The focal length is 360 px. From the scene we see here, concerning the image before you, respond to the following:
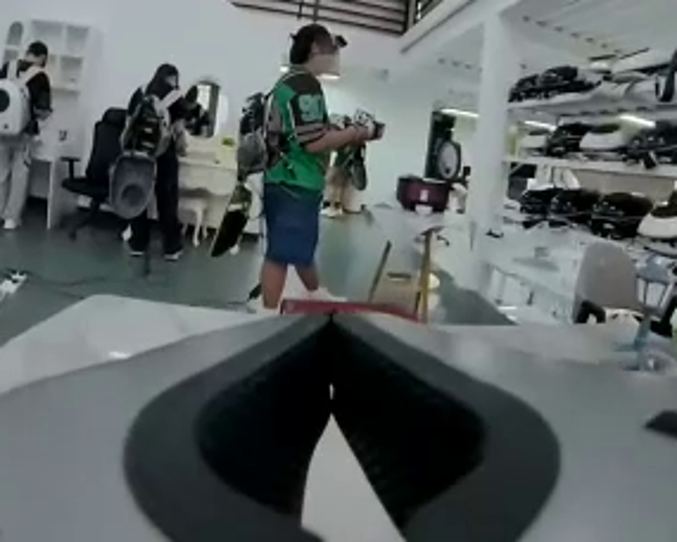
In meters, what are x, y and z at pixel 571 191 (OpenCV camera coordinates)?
(1.592, -0.442, 2.200)

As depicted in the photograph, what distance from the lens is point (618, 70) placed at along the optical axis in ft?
4.808

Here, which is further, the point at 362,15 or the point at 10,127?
the point at 362,15

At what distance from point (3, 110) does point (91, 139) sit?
3.233 ft

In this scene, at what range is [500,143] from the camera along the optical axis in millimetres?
2652

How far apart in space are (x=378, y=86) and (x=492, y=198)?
11.675 ft

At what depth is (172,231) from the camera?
2846 mm

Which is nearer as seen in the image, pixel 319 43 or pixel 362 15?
pixel 319 43

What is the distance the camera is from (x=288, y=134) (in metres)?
1.619

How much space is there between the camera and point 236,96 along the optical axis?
10.366 feet

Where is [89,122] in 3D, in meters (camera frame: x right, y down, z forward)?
(-2.487, -1.290, 2.875)

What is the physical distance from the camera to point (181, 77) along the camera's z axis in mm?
2963

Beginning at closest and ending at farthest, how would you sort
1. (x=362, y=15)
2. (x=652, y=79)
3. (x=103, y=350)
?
1. (x=103, y=350)
2. (x=652, y=79)
3. (x=362, y=15)

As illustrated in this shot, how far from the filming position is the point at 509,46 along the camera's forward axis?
2.491 metres

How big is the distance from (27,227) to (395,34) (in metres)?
5.386

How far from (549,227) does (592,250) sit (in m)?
0.750

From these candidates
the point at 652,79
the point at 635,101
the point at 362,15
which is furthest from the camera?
the point at 362,15

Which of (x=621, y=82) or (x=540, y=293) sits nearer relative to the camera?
(x=621, y=82)

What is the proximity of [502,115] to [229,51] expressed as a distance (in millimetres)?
2687

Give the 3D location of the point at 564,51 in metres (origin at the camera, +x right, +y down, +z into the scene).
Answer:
(2.538, -2.180, 3.032)

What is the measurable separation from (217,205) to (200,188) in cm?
23.0

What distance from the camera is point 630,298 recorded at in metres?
1.352

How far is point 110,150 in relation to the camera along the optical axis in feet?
9.783
